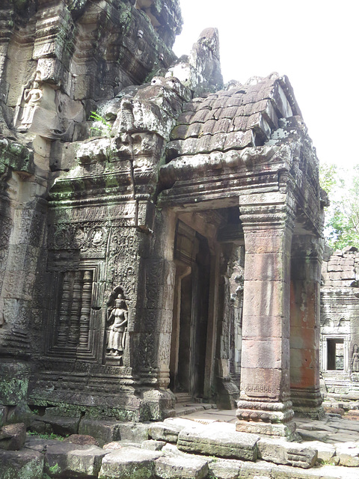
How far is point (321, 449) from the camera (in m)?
5.379
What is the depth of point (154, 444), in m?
5.844
